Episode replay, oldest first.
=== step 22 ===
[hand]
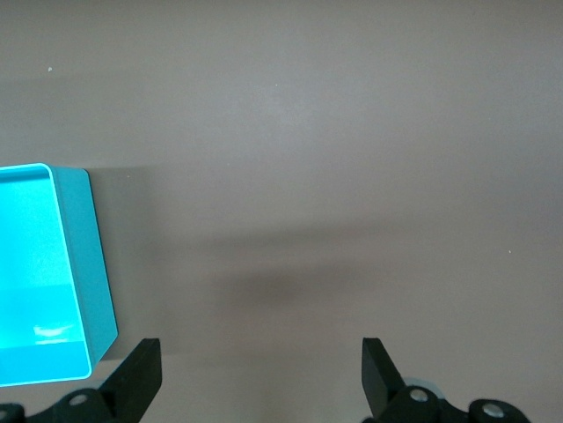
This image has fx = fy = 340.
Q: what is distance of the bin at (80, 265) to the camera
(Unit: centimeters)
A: Somewhere near 50.6 cm.
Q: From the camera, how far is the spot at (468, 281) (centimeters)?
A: 58.2 cm from the camera.
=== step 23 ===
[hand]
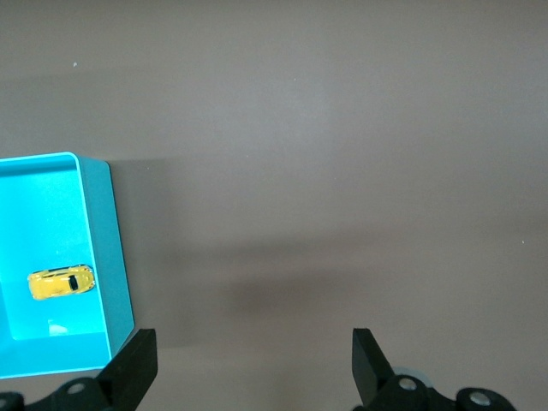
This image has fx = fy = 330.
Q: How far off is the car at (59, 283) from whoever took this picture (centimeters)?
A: That's 54.7 cm.
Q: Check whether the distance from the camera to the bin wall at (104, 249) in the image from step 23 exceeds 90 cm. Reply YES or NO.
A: NO.
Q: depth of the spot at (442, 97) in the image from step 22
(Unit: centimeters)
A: 53.3 cm or so.
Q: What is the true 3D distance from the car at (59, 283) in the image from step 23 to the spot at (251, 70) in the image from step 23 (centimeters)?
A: Best guess: 47.3 cm.
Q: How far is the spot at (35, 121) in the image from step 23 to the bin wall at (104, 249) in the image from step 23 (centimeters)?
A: Straight line: 25.3 cm.
